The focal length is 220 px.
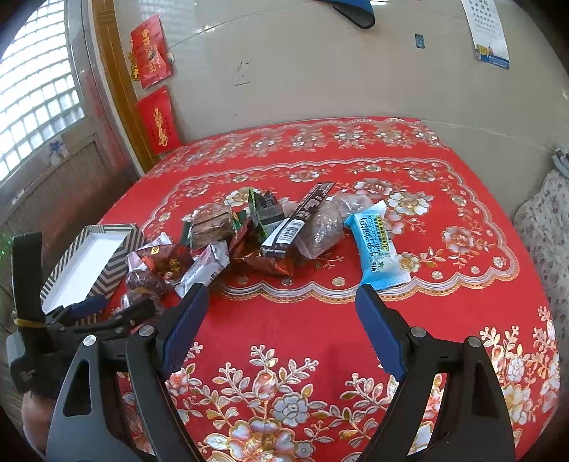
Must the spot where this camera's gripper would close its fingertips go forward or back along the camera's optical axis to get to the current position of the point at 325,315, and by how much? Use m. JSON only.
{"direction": "forward", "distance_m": 0.048}

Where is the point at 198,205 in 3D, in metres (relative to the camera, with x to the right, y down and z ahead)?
(-0.141, -0.045, 0.351)

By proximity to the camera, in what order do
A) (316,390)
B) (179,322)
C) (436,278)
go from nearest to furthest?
(179,322) < (316,390) < (436,278)

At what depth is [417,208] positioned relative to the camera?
0.25m

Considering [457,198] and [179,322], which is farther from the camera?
[457,198]

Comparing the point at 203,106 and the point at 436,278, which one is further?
the point at 203,106

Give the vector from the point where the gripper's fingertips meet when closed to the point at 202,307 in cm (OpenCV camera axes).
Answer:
(-4.3, 0.4, -2.3)

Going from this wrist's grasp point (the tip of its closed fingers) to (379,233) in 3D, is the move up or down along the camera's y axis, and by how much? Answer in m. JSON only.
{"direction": "up", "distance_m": 0.036}

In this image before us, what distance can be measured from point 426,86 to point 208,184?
0.69 metres

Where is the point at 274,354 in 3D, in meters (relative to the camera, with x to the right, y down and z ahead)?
(-0.006, 0.100, 0.159)

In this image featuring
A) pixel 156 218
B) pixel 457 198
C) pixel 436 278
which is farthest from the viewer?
pixel 156 218

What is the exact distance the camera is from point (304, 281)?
0.682 ft

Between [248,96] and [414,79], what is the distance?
528 mm

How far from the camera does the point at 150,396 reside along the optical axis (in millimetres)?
42

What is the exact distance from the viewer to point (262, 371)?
0.15 m

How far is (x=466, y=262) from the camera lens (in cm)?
17.3

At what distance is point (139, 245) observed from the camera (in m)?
0.29

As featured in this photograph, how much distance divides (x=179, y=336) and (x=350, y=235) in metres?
0.21

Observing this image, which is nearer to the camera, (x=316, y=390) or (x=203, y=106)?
(x=316, y=390)

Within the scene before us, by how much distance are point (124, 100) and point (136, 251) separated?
0.76 meters

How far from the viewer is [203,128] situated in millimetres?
692

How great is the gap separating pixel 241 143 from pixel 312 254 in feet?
1.51

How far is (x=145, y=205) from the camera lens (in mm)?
406

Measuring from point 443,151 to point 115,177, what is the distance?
103.0 centimetres

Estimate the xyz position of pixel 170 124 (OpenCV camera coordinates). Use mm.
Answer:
(-416, -401, 667)

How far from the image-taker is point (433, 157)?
0.34 meters

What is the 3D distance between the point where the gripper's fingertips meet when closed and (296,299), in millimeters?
71
